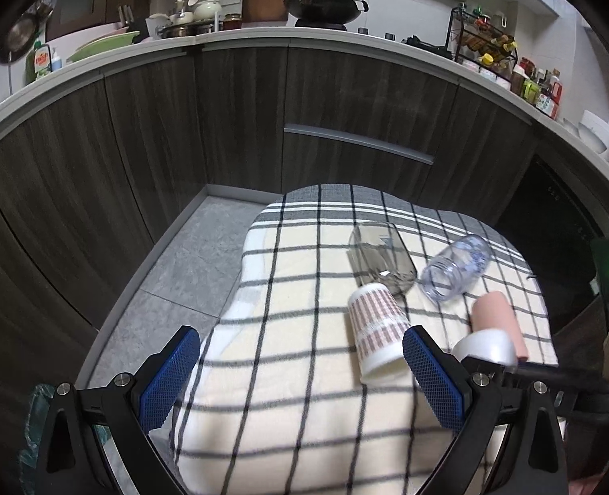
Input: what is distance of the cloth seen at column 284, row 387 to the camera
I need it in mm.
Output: 222
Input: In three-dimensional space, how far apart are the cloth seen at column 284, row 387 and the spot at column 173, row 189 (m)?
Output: 0.921
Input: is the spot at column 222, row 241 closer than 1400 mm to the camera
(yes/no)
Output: Yes.
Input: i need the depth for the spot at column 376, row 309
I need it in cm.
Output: 23.5
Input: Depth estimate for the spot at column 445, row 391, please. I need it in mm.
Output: 65
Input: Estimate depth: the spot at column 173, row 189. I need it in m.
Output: 0.886
